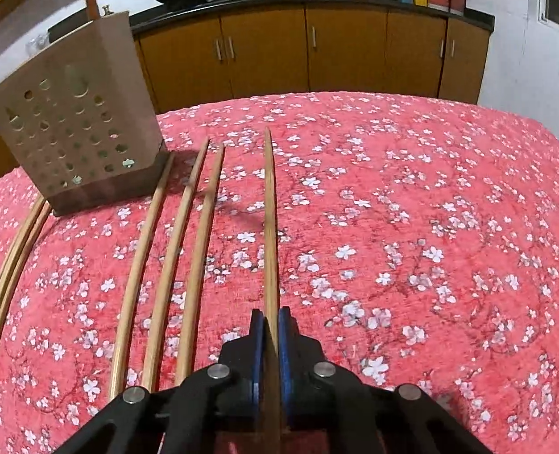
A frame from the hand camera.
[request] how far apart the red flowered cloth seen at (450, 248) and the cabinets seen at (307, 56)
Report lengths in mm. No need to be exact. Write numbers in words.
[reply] One thousand two hundred ninety-one millimetres.
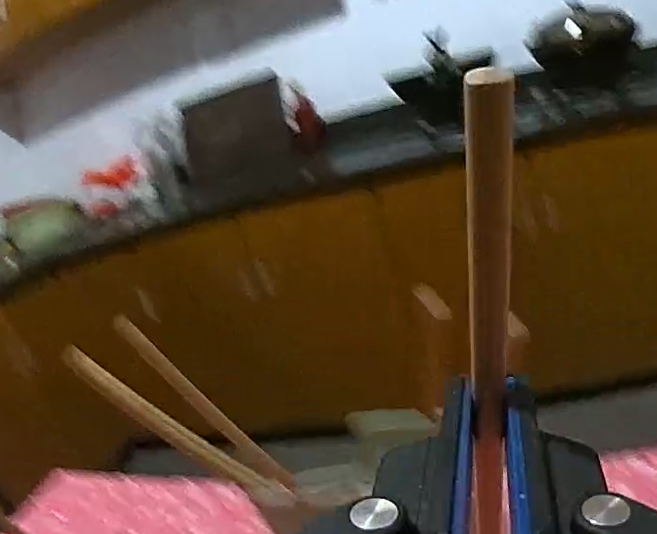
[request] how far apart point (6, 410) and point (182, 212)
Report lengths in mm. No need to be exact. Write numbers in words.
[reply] Eight hundred seven millimetres.
